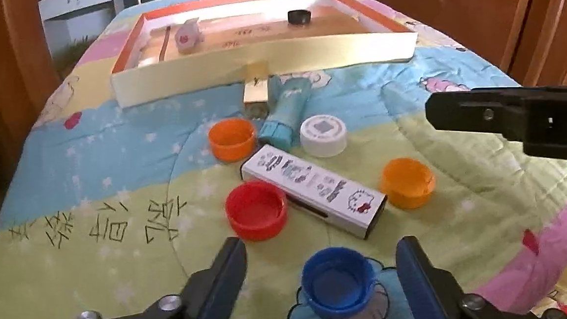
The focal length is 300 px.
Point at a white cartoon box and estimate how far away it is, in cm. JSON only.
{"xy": [314, 190], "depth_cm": 15.3}
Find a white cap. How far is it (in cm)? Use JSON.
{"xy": [323, 135], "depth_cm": 18.3}
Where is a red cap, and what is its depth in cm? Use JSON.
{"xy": [257, 210], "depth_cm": 14.9}
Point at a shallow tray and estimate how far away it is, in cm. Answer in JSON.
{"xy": [267, 66], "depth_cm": 24.3}
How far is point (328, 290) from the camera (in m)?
0.12
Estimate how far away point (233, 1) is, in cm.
39.1
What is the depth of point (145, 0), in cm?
136.5
